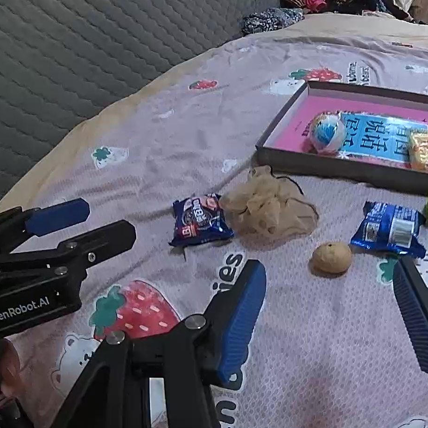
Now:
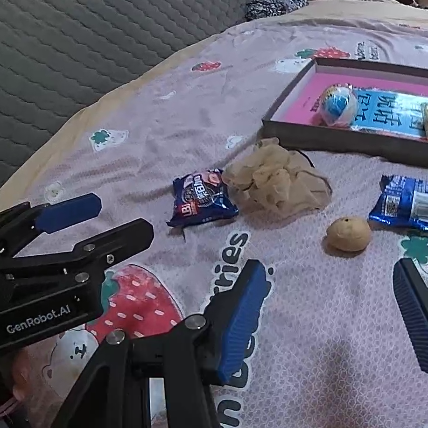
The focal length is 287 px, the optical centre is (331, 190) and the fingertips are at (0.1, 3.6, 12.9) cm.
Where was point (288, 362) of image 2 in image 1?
[277, 369]
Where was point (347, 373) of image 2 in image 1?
[327, 379]
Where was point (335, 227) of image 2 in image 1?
[319, 251]
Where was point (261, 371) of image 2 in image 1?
[254, 376]
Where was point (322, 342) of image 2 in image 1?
[306, 352]
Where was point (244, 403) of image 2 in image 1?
[239, 404]
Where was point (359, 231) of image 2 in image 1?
[340, 256]
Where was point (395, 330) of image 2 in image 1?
[370, 343]
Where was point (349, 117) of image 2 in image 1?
[337, 144]
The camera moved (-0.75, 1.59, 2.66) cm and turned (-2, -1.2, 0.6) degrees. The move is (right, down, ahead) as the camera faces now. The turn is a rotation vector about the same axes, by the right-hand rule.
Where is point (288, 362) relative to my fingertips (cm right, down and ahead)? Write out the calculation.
Same point in image 1: (277, 369)
Lens distortion: too large to triangulate
Depth by eye ≈ 15.3 cm
Right of the camera ≈ -2.7 cm
Down from the camera ≈ 10.6 cm
Offset = (right, down, depth) − fingertips = (-2.7, 10.6, 15.3) − (0.1, 3.6, 12.9) = (-2.8, 7.0, 2.4) cm
If I closed now, would that point be between the fingertips? no
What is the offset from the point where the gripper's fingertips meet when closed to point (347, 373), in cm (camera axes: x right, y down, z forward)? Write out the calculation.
Same point in image 1: (327, 379)
Lens distortion: too large to triangulate
Depth by eye ≈ 14.6 cm
Right of the camera ≈ 0.9 cm
Down from the camera ≈ 10.9 cm
Offset = (right, down, depth) − fingertips = (0.9, 10.9, 14.6) − (0.1, 3.6, 12.9) = (0.8, 7.3, 1.7) cm
If I closed now, would that point be between the fingertips? no
